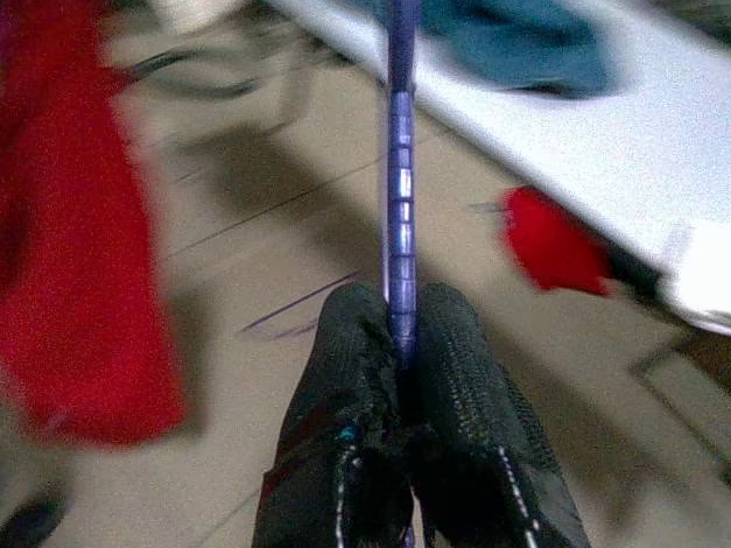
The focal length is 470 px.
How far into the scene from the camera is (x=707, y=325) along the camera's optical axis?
0.362 metres

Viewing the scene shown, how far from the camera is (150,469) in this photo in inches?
33.86

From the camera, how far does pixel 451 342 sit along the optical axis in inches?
2.85

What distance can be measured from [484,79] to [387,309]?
0.489m

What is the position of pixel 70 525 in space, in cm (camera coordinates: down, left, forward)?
(42.5, 49.9, 80.1)

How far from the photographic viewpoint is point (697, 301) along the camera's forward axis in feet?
1.191

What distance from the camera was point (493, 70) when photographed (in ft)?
1.665

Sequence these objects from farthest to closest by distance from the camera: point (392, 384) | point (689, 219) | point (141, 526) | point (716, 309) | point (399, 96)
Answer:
1. point (141, 526)
2. point (689, 219)
3. point (716, 309)
4. point (399, 96)
5. point (392, 384)

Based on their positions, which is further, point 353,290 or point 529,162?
point 529,162

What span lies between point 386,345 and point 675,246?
1.406 feet

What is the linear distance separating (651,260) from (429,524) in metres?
0.399

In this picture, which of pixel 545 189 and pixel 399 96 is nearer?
pixel 399 96

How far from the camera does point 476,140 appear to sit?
44.4cm

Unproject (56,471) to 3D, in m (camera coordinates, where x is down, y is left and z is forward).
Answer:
(0.351, 0.549, 0.840)

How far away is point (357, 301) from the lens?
0.084 m

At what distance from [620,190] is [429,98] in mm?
201

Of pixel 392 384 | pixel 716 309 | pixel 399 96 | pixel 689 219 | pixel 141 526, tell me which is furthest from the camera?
pixel 141 526

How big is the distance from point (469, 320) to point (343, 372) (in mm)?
26

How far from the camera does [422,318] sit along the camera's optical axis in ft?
0.269

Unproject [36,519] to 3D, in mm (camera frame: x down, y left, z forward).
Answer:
(414, 554, 799)

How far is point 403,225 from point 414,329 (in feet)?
0.071

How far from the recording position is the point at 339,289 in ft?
0.295

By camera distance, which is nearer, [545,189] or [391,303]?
[391,303]
